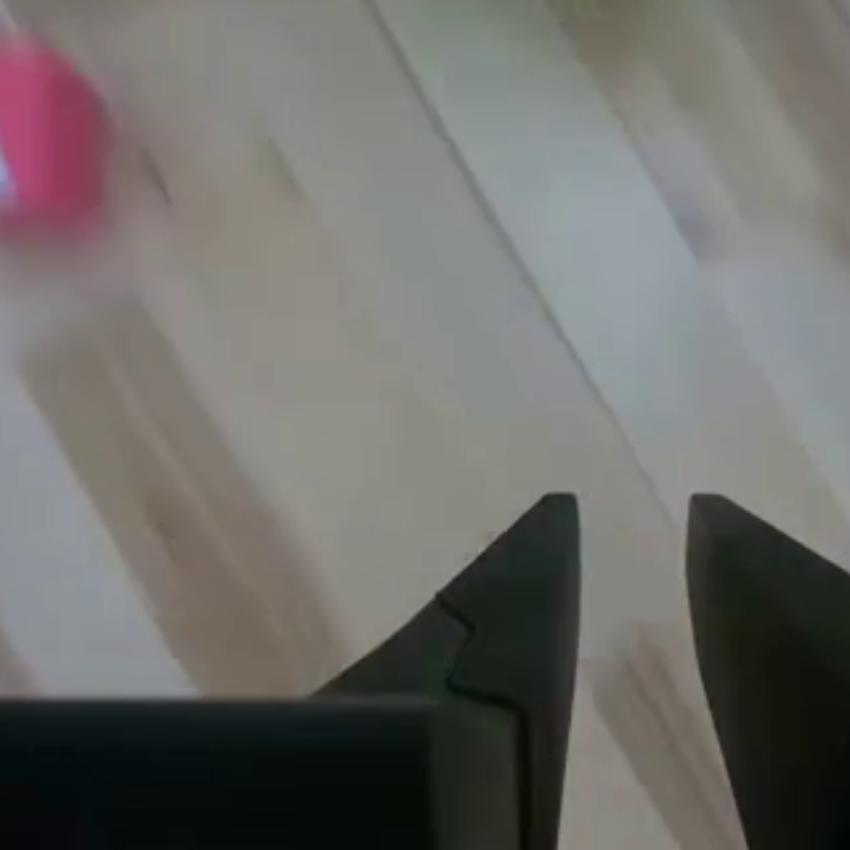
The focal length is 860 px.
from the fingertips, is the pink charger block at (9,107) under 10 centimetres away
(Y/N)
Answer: N
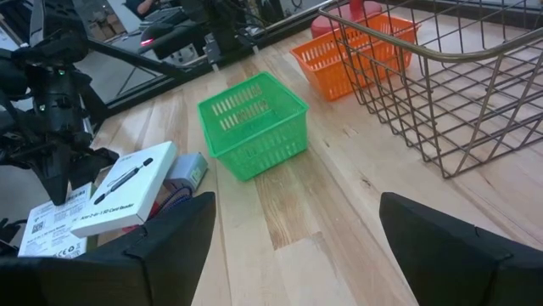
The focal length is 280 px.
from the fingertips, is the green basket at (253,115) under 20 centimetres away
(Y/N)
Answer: N
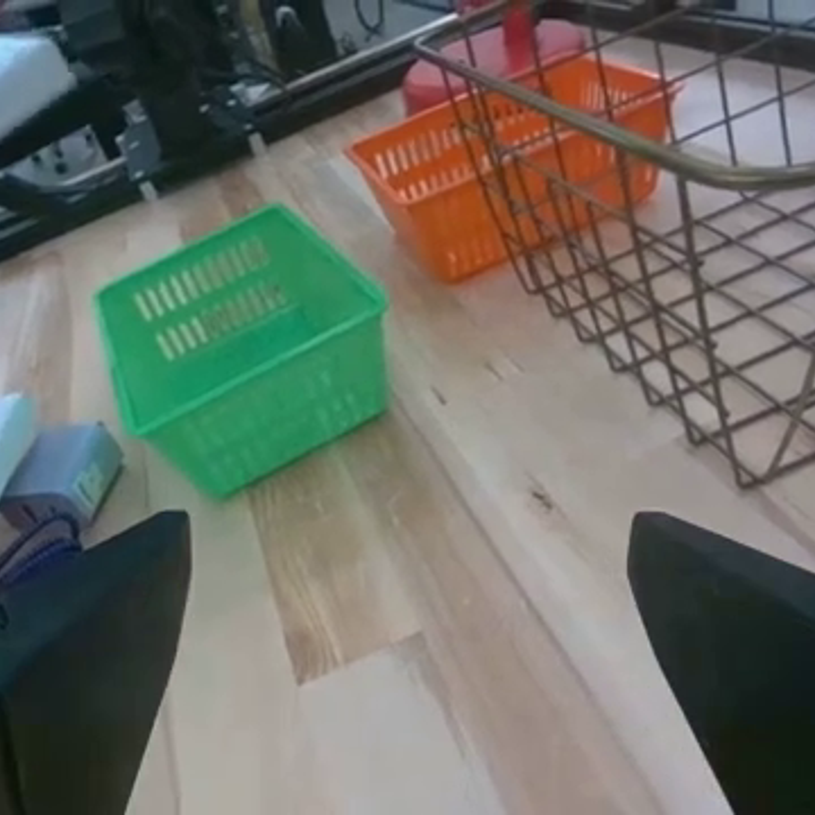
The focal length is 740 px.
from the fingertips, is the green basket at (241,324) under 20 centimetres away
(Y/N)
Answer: N
